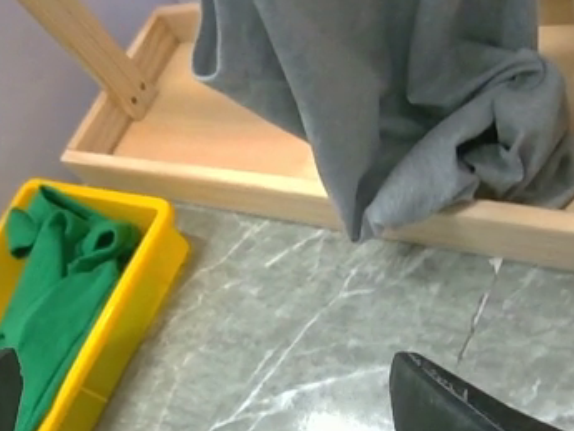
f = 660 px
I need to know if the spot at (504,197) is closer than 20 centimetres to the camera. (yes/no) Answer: No.
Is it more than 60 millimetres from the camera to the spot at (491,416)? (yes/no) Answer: Yes.
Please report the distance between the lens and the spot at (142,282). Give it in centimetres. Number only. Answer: 58.4
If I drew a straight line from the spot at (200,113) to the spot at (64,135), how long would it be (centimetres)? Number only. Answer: 19.0
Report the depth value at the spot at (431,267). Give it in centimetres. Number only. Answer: 51.3
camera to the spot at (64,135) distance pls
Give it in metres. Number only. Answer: 0.809
